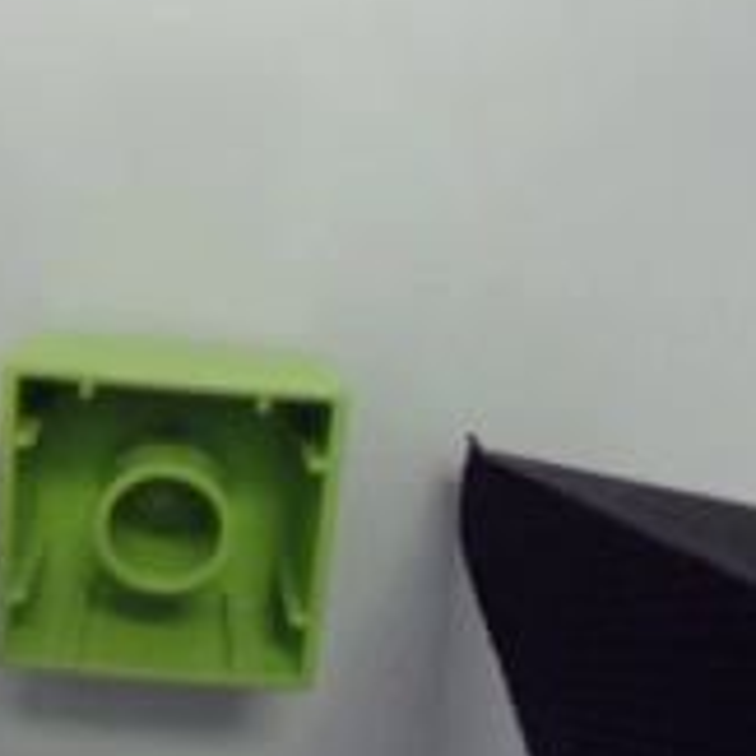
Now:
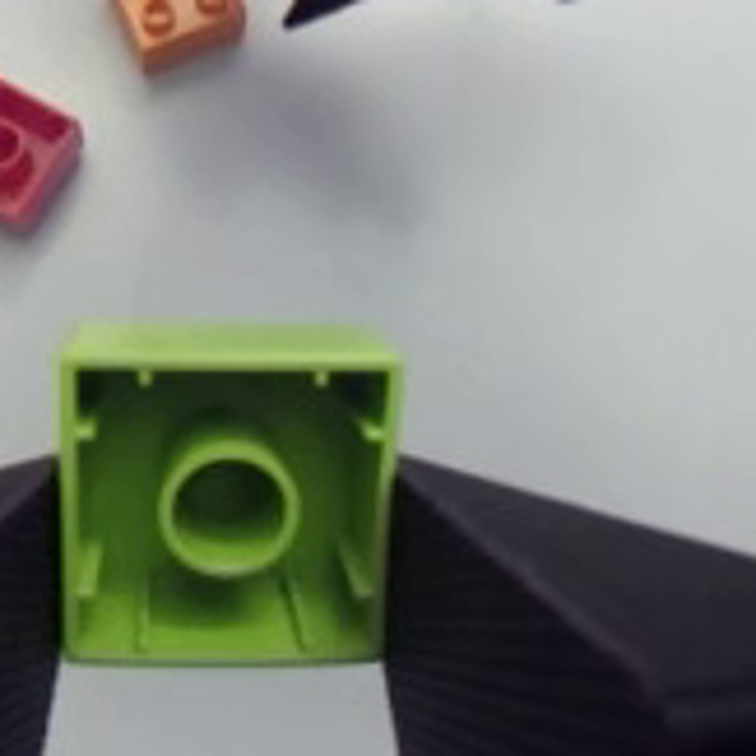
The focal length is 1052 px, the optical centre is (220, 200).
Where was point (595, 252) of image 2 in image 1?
out of view
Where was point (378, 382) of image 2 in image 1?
on the gripper
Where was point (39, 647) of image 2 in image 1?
on the gripper
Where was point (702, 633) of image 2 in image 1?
on the gripper
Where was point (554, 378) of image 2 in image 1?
out of view
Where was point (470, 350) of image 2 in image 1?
out of view
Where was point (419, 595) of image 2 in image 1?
on the gripper
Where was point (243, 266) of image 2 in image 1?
out of view
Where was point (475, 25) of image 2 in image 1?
out of view
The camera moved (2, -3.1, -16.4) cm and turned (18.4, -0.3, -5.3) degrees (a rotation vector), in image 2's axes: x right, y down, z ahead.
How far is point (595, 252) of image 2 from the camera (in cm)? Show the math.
Match in image 1: out of view, so can't triangulate
Depth by eye ≈ 29.1 cm
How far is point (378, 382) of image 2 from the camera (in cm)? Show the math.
Match in image 1: it moves with the camera, so can't triangulate
Depth by eye ≈ 10.0 cm
